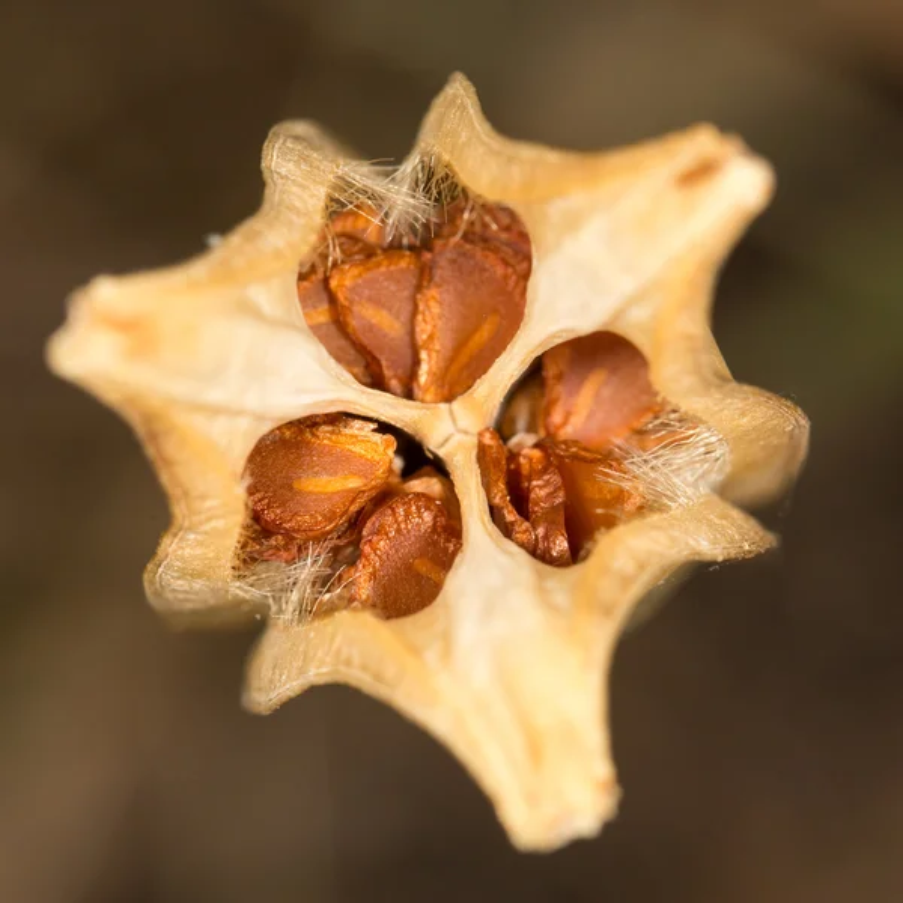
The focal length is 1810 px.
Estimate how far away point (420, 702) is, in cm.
5.1
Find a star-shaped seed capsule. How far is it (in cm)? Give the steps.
Position in the image: (452, 431)
Endpoints: (307, 124), (590, 834)
Size in pixels = sqrt((590 - 307)^2 + (834 - 124)^2) = 764 px
True size: about 2.3 cm
Distance from the camera = focal length * true size / size in pixels = 1810 * 2.3 / 764 = 5.4 cm
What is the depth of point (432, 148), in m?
0.057
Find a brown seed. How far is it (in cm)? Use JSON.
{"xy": [464, 316], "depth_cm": 5.8}
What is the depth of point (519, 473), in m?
0.057
